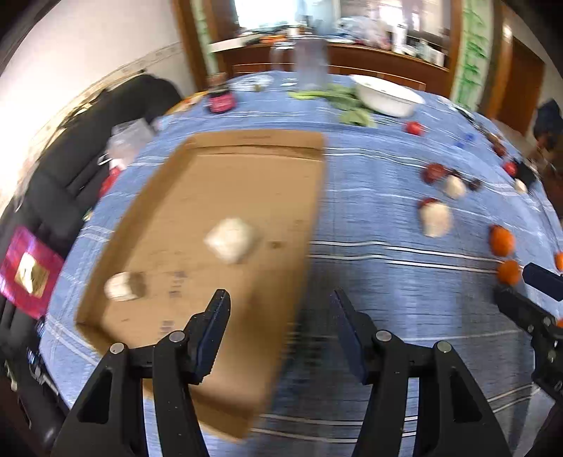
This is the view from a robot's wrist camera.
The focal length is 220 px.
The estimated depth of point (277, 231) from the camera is 21.0 centimeters.
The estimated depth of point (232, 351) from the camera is 15.0 centimeters.
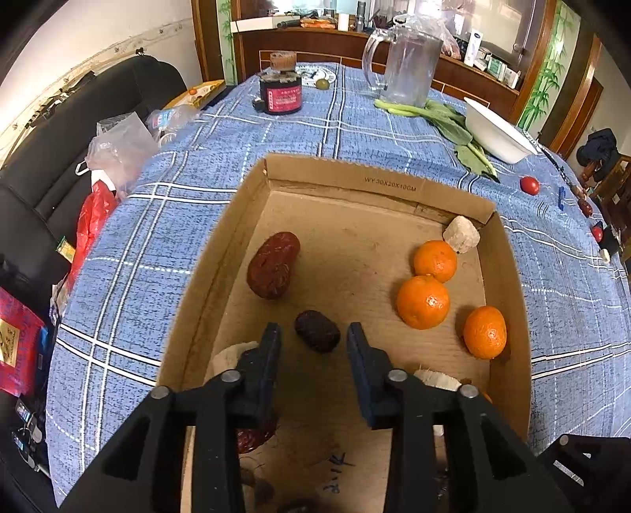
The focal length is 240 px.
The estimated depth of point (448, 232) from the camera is 17.8 centimeters.
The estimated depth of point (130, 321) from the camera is 13.7 centimeters.
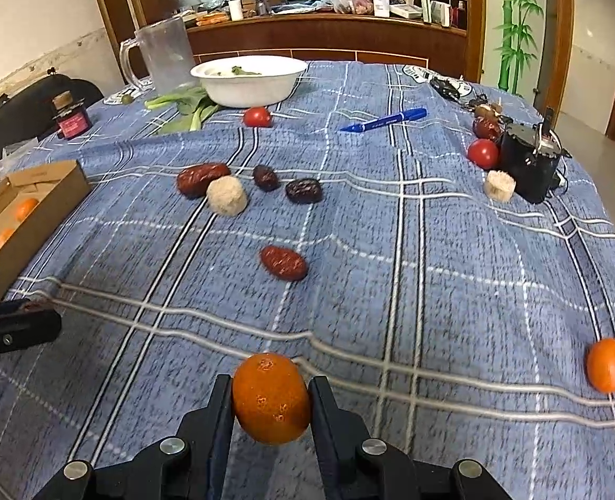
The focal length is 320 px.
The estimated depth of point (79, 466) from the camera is 4.9 centimeters.
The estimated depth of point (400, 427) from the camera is 12.6 centimeters.
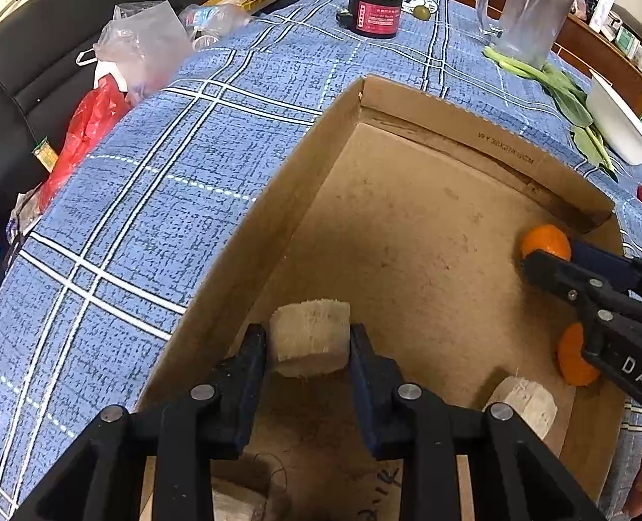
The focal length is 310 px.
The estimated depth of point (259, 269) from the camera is 13.4 centimeters.
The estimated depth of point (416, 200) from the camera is 17.0 centimeters.
